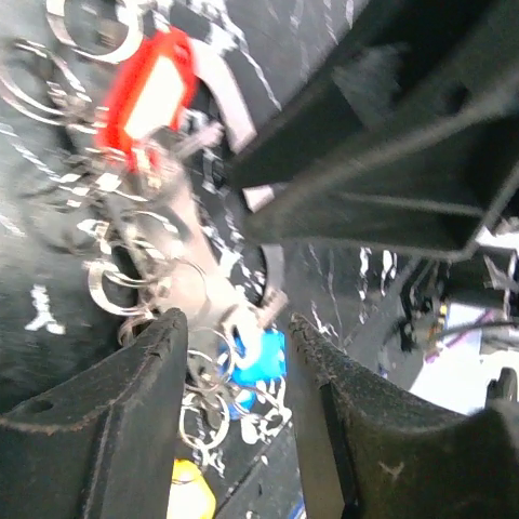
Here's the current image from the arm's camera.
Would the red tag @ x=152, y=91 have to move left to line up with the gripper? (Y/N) N
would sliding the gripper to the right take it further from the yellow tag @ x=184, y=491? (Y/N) Y
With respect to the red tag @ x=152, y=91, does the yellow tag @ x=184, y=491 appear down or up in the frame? down
